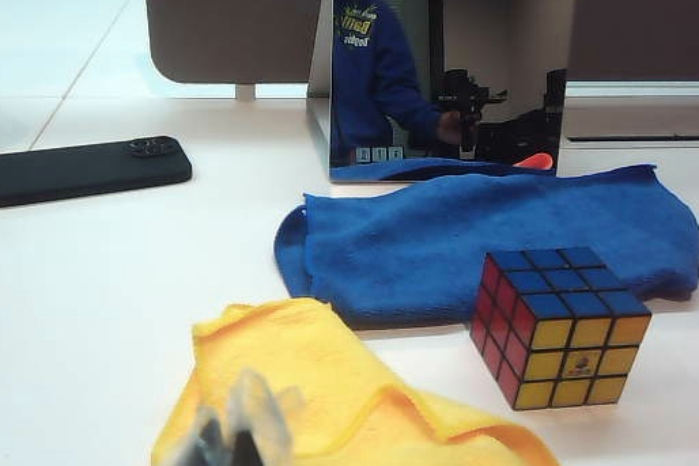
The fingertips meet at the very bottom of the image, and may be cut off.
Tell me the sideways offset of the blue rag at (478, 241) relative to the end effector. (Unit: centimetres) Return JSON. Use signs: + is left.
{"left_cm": -14.2}
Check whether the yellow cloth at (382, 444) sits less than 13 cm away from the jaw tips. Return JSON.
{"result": false}
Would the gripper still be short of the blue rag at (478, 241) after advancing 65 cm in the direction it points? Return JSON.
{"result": false}
